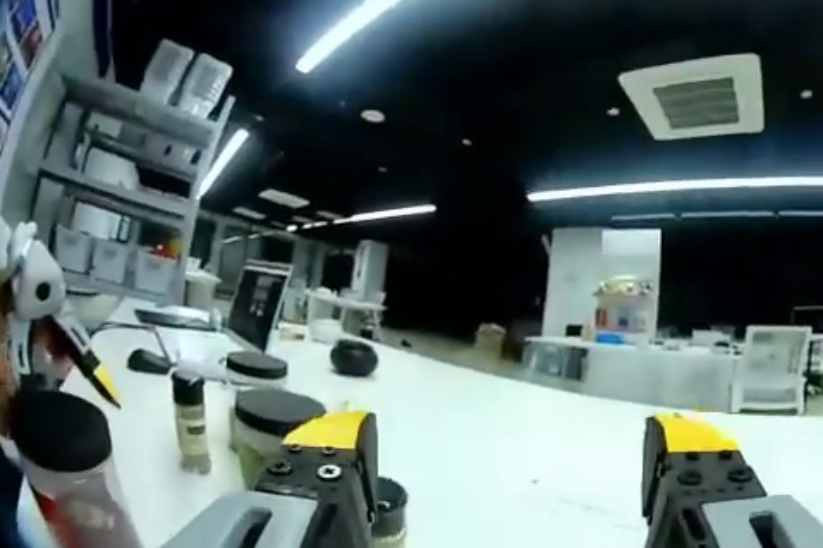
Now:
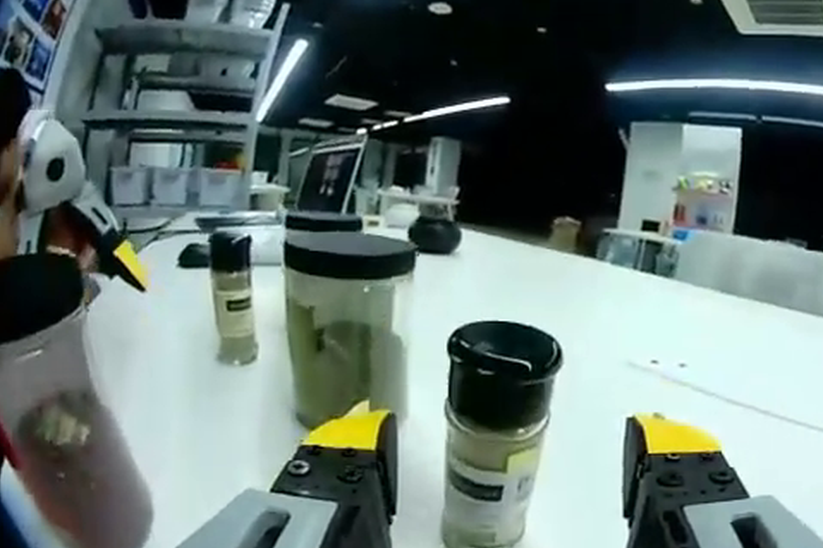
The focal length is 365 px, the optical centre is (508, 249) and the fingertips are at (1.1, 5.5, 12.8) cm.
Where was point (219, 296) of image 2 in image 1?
[180, 422]
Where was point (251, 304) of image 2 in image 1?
[204, 425]
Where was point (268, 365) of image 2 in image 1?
[222, 476]
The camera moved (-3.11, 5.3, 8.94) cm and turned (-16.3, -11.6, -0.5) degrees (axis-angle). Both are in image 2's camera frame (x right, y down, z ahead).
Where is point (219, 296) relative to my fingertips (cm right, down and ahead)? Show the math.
Same point in image 1: (180, 422)
Lens distortion: too large to triangulate
Depth by eye: about 22.2 cm
Right of the camera: about -23.2 cm
Down from the camera: about 3.7 cm
From the fingertips = (right, down, depth) - fingertips = (-23.2, 3.7, 22.2) - (1.1, 5.5, 12.8) = (-24.3, -1.8, 9.4) cm
Would closing now pinch that exact spot? no
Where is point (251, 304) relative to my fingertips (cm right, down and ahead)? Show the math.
Same point in image 1: (204, 425)
Lens distortion: too large to triangulate
Depth by eye: about 24.4 cm
Right of the camera: about -21.2 cm
Down from the camera: about 4.6 cm
From the fingertips = (right, down, depth) - fingertips = (-21.2, 4.6, 24.4) - (1.1, 5.5, 12.8) = (-22.3, -0.9, 11.6) cm
Would closing now pinch that exact spot? no
